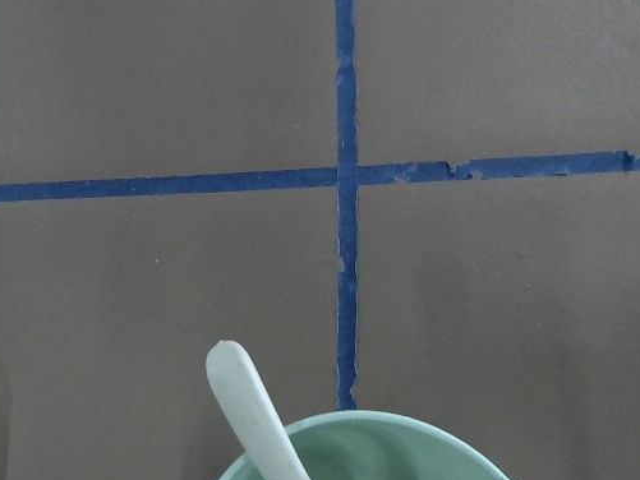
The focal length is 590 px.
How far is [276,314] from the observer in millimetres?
286

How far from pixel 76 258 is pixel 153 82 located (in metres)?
0.104

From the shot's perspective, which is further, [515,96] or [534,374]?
[515,96]

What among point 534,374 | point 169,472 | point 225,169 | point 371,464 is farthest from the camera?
point 225,169

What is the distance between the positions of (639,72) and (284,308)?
0.199 m

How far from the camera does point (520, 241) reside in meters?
0.272

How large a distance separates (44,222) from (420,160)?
203 mm

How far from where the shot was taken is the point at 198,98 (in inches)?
12.46

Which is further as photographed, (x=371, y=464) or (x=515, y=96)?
(x=515, y=96)

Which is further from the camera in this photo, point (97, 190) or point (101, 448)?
point (97, 190)

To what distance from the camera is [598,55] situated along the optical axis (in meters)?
0.283

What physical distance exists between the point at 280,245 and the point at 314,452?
103mm

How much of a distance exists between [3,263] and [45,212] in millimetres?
36

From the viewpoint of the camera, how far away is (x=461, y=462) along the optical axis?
0.210m

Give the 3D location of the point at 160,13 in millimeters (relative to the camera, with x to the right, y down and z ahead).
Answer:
(-89, -126, 332)

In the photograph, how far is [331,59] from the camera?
12.09 inches

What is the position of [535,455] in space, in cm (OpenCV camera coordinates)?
(9.3, 9.3, 25.3)

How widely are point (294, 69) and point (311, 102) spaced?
0.83 inches

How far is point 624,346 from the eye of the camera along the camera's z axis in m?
0.255

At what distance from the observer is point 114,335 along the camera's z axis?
29.9cm

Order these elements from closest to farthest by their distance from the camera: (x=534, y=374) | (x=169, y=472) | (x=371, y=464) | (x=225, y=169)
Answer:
(x=371, y=464)
(x=534, y=374)
(x=169, y=472)
(x=225, y=169)

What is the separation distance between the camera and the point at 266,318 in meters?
0.286

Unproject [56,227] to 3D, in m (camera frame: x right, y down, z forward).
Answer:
(-0.142, -0.007, 0.317)
